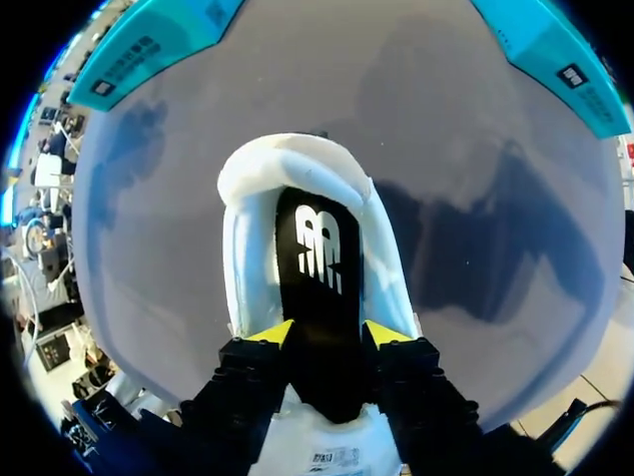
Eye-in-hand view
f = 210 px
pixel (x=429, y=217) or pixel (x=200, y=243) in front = pixel (x=429, y=217)
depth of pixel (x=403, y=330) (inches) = 4
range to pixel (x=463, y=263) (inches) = 6
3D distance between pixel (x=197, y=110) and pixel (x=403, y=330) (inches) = 11
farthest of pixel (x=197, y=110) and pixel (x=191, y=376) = pixel (x=191, y=376)
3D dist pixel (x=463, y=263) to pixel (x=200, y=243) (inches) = 10
